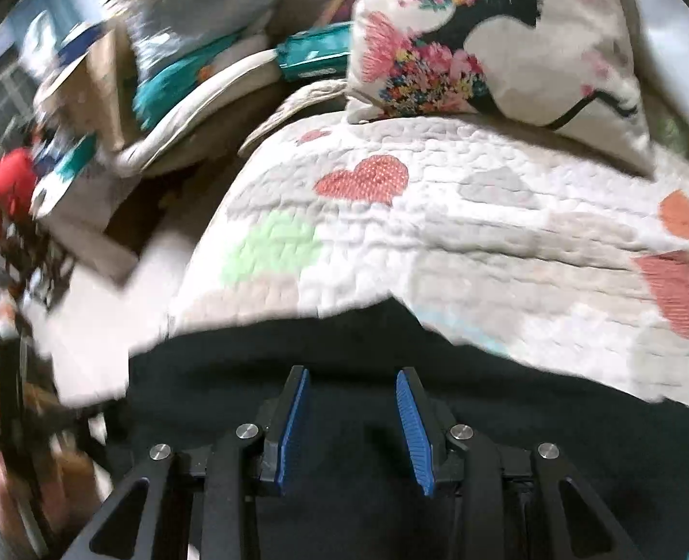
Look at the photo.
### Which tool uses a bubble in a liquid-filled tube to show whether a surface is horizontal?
A spirit level

### Roughly how much farther back than pixel (442, 459) is the quilt at (452, 235)? Roughly is fine.
Relative to pixel (442, 459), the quilt at (452, 235) is further back by 15 cm.

### What's the distance from my viewpoint to pixel (146, 476)? Roughly is fine.
In camera coordinates, pixel (146, 476) has a depth of 5 cm.

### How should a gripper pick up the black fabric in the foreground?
Pinch a raised fold of the cloth gently and lift it slowly so it doesn't snag.

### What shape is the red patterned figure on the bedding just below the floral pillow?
A heart

### Find the distance between pixel (552, 422) and the camera. Roughly is fine.
From the lens, pixel (552, 422) is about 13 cm away.

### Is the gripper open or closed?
The gripper is open, with a clear gap between its two fingers.

